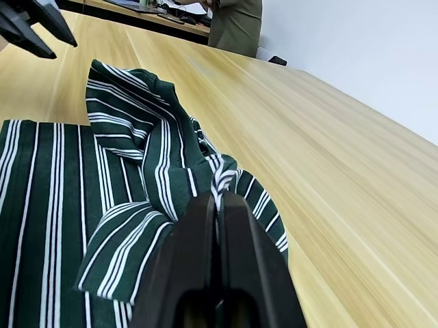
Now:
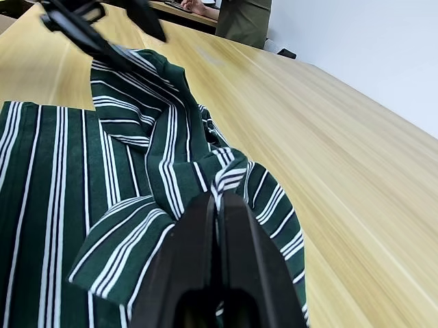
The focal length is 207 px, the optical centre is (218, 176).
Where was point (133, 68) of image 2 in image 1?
[125, 86]
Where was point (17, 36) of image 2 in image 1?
[14, 55]
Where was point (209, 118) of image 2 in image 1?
[199, 129]
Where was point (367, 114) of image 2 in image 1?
[356, 117]
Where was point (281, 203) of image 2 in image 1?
[267, 207]
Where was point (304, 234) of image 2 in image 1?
[290, 237]
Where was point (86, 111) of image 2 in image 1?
[81, 126]
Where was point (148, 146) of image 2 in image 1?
[141, 157]
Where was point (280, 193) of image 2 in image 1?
[266, 198]
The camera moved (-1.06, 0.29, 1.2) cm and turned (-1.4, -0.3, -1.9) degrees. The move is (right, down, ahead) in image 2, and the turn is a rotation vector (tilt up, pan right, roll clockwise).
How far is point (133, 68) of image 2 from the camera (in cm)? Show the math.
In image 1: (125, 86)
Lens distortion: small
Without the rotation = (125, 86) rotated by (1.4, 0.3, 1.9) degrees = (128, 77)
Disparity in y = 77 - 68 = 9 px, too small to triangulate
Estimated depth ≈ 19.2 cm
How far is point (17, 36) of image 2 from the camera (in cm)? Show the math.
In image 1: (14, 55)
Lens distortion: too large to triangulate
Estimated depth ≈ 32.1 cm
